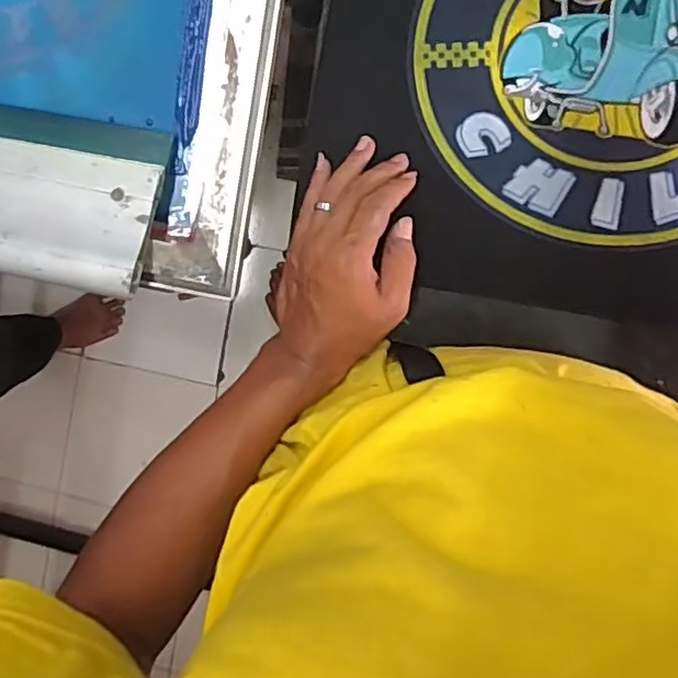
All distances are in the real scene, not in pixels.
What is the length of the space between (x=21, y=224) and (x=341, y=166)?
0.237 meters

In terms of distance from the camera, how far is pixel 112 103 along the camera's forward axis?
447mm

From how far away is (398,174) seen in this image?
0.455 metres

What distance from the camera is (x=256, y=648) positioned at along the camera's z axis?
252mm

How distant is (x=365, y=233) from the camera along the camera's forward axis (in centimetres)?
42.8

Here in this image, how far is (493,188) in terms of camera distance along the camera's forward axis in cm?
48.5

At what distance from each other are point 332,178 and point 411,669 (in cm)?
30.8

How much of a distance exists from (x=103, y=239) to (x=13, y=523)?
4.466ft

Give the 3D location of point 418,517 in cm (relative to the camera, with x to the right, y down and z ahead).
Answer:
(2.8, 6.8, 30.6)

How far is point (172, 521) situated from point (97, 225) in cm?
20.0

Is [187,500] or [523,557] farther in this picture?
[187,500]

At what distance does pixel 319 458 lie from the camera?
38.3 centimetres

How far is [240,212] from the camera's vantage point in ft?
1.480

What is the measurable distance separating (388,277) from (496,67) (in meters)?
0.172

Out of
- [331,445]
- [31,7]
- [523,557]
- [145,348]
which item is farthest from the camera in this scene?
[145,348]

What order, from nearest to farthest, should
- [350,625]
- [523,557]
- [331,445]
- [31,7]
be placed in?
[350,625] → [523,557] → [331,445] → [31,7]

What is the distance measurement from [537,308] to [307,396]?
173 mm

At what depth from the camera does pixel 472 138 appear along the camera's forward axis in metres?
0.474

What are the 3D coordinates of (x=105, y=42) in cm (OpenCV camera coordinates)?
(-17.8, -22.7, 43.7)

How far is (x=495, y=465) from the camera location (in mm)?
326

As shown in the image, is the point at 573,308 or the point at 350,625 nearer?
the point at 350,625

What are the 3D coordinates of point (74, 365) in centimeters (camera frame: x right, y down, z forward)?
(-62.4, 5.8, 147.7)

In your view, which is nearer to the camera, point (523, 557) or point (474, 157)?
point (523, 557)
